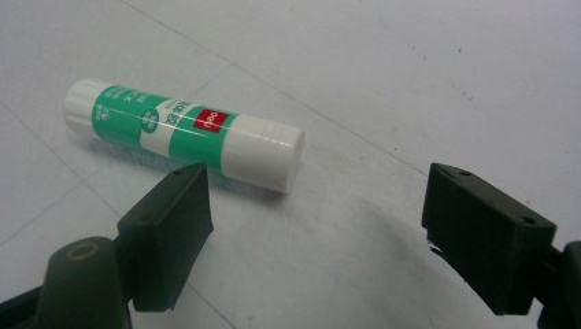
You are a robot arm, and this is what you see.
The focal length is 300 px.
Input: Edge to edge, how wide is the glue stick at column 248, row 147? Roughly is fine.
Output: around 23 mm
